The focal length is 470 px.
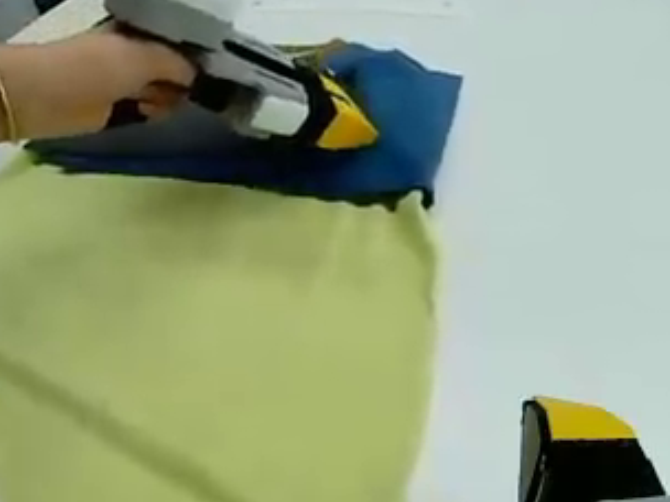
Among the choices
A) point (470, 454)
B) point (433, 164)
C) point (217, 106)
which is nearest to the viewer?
point (470, 454)

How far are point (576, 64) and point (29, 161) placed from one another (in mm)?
493

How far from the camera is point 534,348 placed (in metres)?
0.20

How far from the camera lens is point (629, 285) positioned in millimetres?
217

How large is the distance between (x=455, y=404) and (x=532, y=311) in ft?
0.20

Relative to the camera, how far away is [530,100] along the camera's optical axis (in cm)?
33.0

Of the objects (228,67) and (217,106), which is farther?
(217,106)

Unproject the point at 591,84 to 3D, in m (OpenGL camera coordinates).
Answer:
(0.228, 0.130, -0.340)

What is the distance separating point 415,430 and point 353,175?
0.514ft

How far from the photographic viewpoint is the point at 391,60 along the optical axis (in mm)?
364

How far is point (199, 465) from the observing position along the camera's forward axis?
0.18m

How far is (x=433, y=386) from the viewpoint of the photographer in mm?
198

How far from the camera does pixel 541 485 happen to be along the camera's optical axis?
8.6 centimetres

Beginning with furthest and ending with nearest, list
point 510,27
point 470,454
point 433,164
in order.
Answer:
point 510,27
point 433,164
point 470,454

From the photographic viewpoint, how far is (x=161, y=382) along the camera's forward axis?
0.669ft

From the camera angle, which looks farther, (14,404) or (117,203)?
(117,203)

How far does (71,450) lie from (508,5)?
0.56m

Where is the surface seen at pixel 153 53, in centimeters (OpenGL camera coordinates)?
(-8.6, 9.5, -19.7)

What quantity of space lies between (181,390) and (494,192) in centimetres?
20.5

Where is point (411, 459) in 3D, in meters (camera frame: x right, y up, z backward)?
(0.034, -0.085, -0.177)

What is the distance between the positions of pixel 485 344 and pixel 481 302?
0.91 inches

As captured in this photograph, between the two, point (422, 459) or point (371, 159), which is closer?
point (422, 459)

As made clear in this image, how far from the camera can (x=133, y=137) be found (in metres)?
0.33
